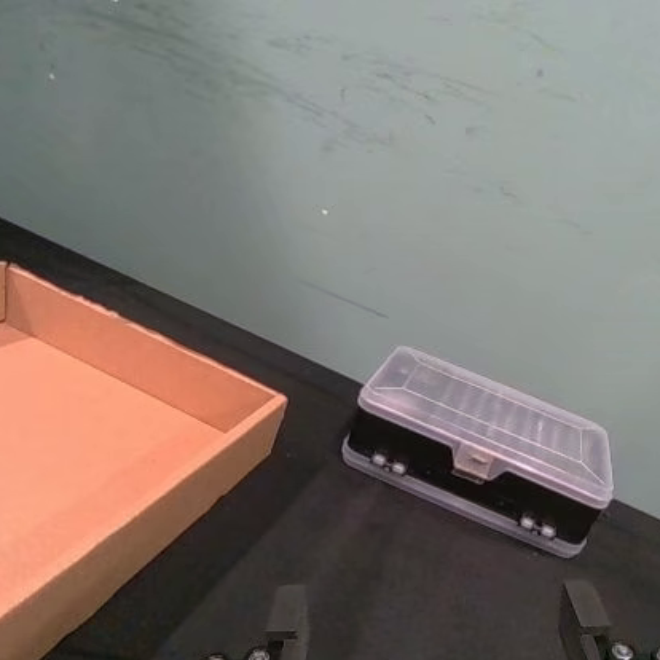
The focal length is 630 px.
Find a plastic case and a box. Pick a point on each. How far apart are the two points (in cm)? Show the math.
Plastic case: pixel (472, 445), depth ≈ 34.9 cm
Box: pixel (58, 439), depth ≈ 31.7 cm
Difference across the image ≈ 21.4 cm
Depth difference = 34.9 − 31.7 = 3.2 cm
Total distance = √(difference across the image² + depth difference²) = √(21.4² + 3.2²) = 21.6 cm
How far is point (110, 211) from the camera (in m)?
0.82
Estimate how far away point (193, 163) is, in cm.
75.5
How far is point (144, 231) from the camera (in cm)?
81.6
